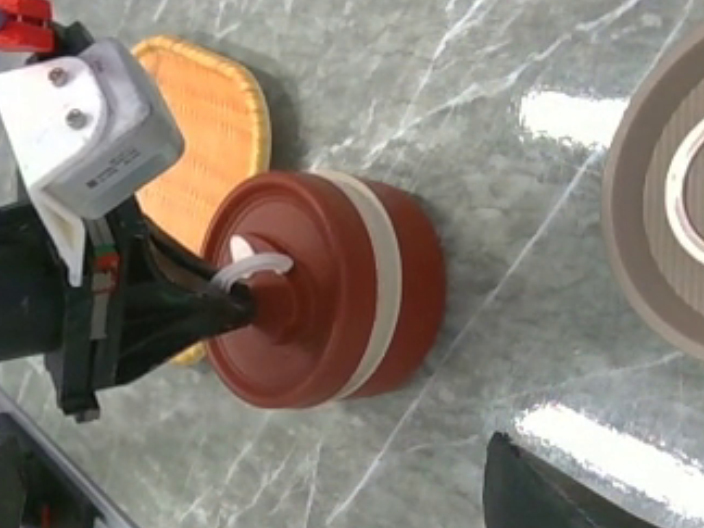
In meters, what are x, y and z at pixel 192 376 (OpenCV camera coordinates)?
(-0.110, 0.078, 0.580)

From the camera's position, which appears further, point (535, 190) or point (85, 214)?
point (535, 190)

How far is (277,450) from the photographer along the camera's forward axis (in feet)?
1.674

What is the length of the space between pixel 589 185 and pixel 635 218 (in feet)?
0.269

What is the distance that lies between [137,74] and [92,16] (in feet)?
1.637

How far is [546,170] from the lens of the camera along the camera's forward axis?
39.4 centimetres

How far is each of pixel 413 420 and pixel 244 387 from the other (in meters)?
0.088

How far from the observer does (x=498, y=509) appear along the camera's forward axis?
136 mm

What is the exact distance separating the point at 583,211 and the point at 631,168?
0.079 m

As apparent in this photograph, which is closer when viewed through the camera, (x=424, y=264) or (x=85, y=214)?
(x=85, y=214)

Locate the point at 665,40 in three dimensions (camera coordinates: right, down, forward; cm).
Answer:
(12.4, -8.8, 36.0)

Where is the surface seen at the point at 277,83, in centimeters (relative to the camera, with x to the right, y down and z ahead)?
(-4.7, -10.9, 53.5)

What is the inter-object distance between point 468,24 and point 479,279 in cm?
12.4

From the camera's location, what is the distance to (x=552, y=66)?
39.6 cm

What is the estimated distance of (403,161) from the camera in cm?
45.6

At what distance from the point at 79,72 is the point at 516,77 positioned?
0.219 m

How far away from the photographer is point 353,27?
1.605 ft

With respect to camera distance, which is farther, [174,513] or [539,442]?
[174,513]

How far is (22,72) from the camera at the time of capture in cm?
26.8

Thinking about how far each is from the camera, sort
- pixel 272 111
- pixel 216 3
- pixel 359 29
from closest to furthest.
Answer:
pixel 359 29
pixel 272 111
pixel 216 3

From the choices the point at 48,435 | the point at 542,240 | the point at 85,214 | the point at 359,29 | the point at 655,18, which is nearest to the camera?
the point at 85,214

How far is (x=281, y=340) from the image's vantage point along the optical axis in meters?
0.405

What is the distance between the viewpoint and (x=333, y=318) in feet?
1.265
